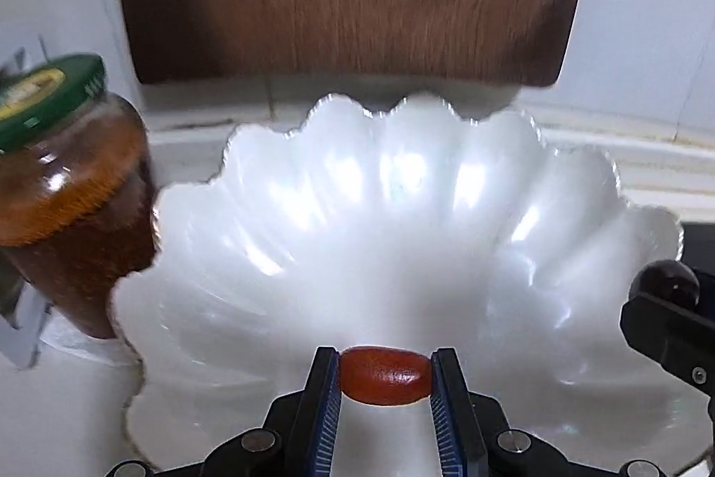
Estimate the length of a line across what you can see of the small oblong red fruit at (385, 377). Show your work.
Physical span ≈ 1.7 cm
Edge pixels: (385, 348), (385, 406)
Span in pixels = 406 - 348 = 58 px
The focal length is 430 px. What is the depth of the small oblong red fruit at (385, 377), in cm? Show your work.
Depth = focal length * physical span / span in pixels = 430 * 1.7 / 58 = 12.6 cm
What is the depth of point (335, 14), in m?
0.212
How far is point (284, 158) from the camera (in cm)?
24.8
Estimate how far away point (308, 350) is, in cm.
21.7
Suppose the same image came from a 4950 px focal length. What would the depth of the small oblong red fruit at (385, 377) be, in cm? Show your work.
Depth = focal length * physical span / span in pixels = 4950 * 1.7 / 58 = 145.1 cm
